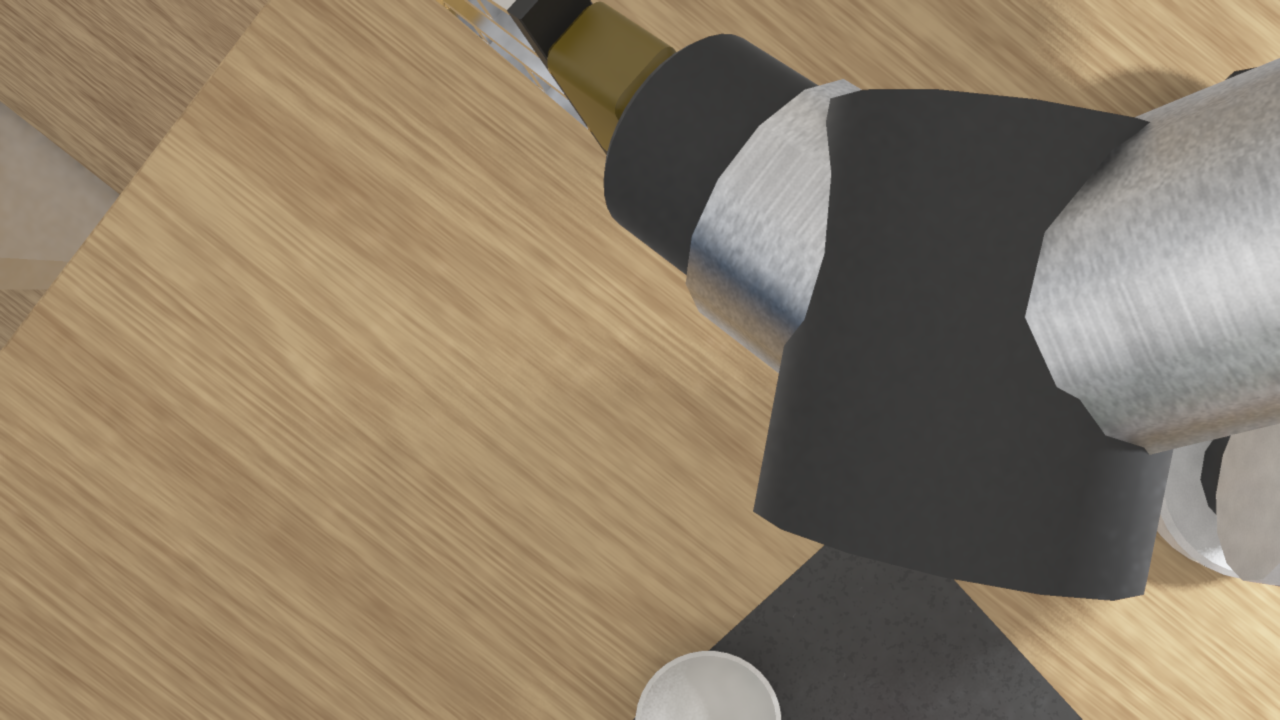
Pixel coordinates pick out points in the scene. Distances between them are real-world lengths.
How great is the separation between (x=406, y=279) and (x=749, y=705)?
13.11 inches

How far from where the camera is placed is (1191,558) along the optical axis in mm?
818

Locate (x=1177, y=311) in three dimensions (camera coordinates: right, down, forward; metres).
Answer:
(0.112, -0.010, 0.284)

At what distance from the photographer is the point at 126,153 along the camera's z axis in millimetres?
1765

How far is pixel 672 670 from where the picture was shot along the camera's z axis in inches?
32.51

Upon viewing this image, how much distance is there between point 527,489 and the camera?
0.835m

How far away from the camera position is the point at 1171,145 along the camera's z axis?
0.290 meters

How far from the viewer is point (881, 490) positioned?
31.3 cm

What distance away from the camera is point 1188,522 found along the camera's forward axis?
2.623 ft

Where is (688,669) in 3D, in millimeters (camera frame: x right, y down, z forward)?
(29, 188, 831)

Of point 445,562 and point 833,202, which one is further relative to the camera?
point 445,562

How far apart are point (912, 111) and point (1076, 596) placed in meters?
0.117

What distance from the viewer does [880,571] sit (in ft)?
2.742

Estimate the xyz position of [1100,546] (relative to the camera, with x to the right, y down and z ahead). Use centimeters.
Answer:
(10.5, 4.3, 31.3)

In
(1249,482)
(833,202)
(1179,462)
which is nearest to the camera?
(833,202)

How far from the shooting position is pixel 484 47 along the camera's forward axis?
823 mm

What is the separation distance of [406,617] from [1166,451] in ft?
1.947

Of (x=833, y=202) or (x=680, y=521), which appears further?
(x=680, y=521)

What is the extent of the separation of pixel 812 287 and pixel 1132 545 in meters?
0.097

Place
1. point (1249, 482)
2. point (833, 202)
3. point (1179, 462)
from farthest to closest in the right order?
point (1179, 462) → point (1249, 482) → point (833, 202)

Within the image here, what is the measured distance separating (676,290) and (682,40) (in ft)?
0.492

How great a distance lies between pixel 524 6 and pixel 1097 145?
0.537 ft
